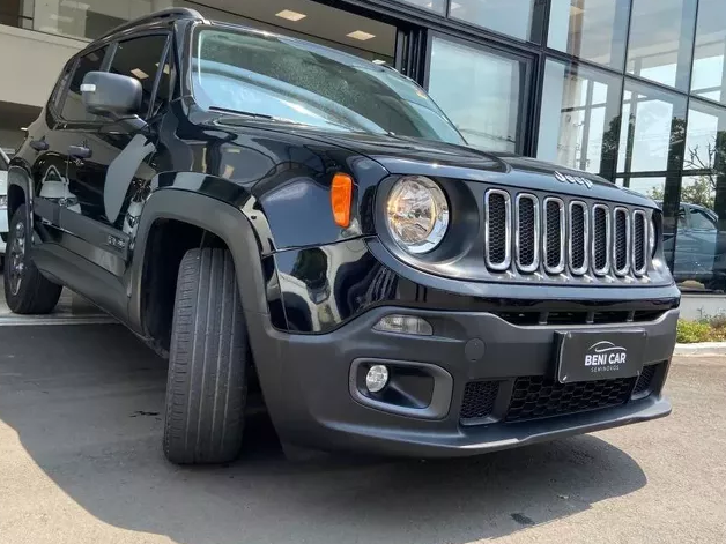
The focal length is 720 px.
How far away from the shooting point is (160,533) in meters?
2.24

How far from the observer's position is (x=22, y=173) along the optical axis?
15.5 feet

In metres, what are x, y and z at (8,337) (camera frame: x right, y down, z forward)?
(-2.14, 0.40, 4.40)

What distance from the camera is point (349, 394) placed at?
2.19 m

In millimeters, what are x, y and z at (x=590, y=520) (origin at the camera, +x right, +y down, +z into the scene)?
(800, 874, 2562)

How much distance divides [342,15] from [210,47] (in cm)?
961

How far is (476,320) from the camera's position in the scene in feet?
7.20

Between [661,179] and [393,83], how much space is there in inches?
279

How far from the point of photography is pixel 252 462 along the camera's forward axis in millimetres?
2838

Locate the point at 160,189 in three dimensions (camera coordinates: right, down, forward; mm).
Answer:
(-800, -324, 2847)

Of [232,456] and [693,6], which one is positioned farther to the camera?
[693,6]

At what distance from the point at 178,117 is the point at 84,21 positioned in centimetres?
1183

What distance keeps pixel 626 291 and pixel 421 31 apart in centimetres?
548

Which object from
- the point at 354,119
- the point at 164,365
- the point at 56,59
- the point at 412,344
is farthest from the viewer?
the point at 56,59

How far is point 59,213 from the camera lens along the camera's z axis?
3945 millimetres

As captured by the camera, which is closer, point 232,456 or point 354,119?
point 232,456

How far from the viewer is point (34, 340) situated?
4.42m

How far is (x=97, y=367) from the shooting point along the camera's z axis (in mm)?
4029

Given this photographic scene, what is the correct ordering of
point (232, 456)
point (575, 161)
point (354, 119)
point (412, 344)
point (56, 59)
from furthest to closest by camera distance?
1. point (56, 59)
2. point (575, 161)
3. point (354, 119)
4. point (232, 456)
5. point (412, 344)

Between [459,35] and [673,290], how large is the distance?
18.0ft

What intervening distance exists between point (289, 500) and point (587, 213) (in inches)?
58.0

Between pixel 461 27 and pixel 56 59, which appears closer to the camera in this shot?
pixel 461 27

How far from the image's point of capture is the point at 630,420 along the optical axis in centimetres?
272
